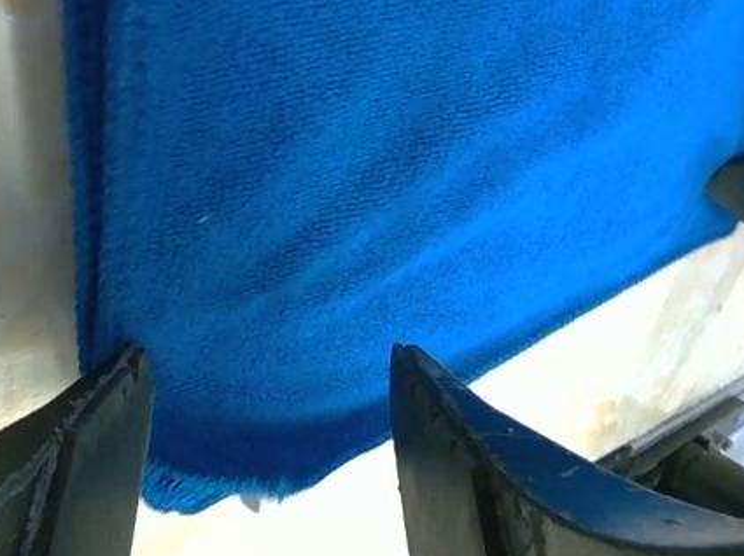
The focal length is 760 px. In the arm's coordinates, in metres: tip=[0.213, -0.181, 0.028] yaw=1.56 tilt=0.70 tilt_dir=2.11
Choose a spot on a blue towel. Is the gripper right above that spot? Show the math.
Blue towel: pixel (436, 55)
Spot straight below the gripper: (216, 320)
Offset right in the image ≈ 0.056 m
Offset up in the image ≈ 0.049 m
Image right, in the arm's axes = (cos(yaw), sin(yaw)) = (cos(1.56), sin(1.56)) = (0.011, 1.000)
Image up, in the arm's axes = (-sin(yaw), cos(yaw)) = (-1.000, 0.011)
Move = offset right × image right + offset up × image up = 0.056 × (0.011, 1.000) + 0.049 × (-1.000, 0.011) = (-0.048, 0.057) m
Target = tip + move = (0.213, -0.181) + (-0.048, 0.057) = (0.165, -0.124) m
Length of the move = √((-0.048)² + 0.057²) = 0.075 m
Lined up (within 0.02 m)? 0.075 ≥ 0.02, so no
